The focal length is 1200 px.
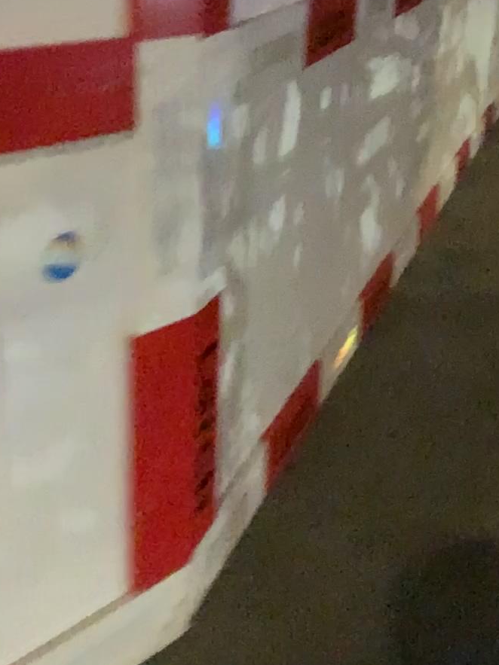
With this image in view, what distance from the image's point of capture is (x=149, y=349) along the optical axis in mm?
2092

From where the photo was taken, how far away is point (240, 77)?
2220 mm

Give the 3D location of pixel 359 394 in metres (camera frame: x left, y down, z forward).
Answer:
(-0.31, 0.17, 3.41)

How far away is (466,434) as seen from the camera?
319 centimetres

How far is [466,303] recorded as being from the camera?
410 cm

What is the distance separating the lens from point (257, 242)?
2.48 metres

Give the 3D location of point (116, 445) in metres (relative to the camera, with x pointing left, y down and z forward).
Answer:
(0.23, 0.19, 2.09)

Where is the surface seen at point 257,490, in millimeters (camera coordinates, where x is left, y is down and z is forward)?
(-19, 359, 2771)

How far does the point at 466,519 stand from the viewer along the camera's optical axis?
278 centimetres

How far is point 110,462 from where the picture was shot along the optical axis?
2.09m

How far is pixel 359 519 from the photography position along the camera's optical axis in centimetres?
277

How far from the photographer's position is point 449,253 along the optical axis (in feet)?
15.1

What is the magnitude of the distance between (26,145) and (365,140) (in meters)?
1.79
